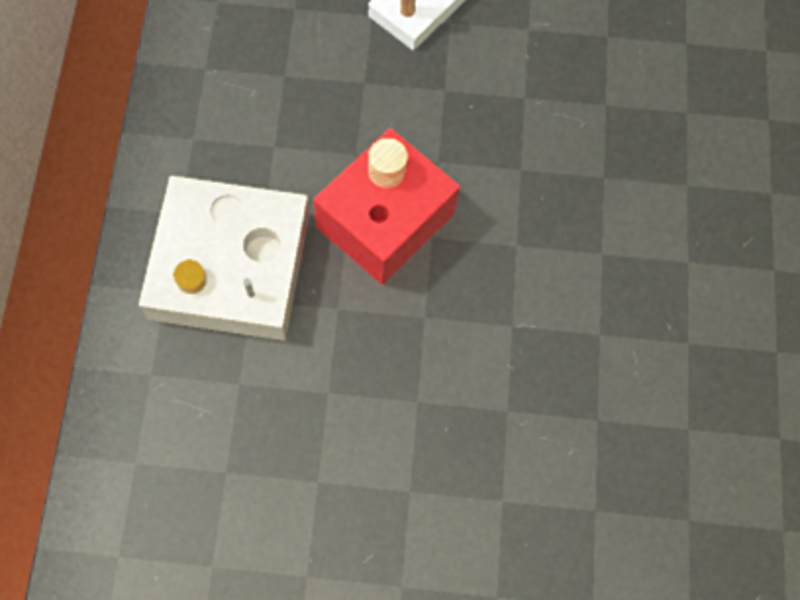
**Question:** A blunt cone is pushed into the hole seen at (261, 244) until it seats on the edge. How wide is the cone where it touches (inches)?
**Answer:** 1

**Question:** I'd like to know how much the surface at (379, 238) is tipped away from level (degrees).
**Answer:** 1

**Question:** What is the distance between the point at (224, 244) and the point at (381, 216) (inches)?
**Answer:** 4

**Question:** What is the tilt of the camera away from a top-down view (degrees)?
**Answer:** 20

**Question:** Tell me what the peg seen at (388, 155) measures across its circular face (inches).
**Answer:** 1

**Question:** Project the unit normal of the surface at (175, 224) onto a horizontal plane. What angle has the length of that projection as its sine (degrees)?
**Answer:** 0

